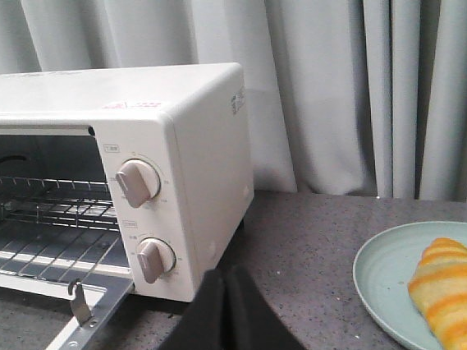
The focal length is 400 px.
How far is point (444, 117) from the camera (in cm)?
49.6
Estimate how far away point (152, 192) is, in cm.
32.5
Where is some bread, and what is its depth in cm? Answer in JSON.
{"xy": [450, 297], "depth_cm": 33.0}
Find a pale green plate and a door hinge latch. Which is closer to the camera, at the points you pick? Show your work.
Pale green plate: pixel (382, 275), depth ≈ 41.7 cm
Door hinge latch: pixel (80, 302), depth ≈ 34.8 cm
Comparison: 34.8 < 41.7
Answer: door hinge latch
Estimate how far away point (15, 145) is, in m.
0.563
